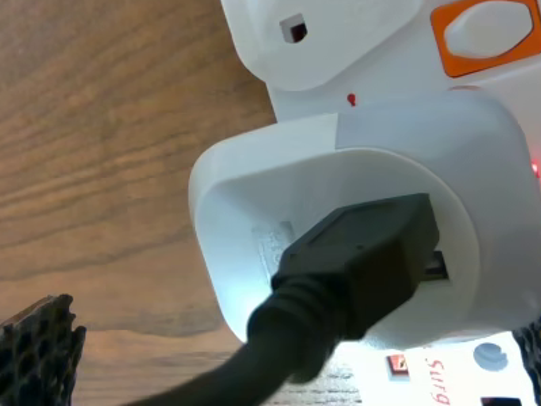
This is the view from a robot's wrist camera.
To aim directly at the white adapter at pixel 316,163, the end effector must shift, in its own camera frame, up.
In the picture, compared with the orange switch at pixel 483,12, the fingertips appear lower.
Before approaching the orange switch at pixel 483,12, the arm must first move 43 millimeters right and 61 millimeters up.
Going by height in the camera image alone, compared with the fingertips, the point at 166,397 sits lower.
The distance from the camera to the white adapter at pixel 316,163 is 75 millimeters.
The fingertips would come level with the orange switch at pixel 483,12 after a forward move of 22 millimeters.
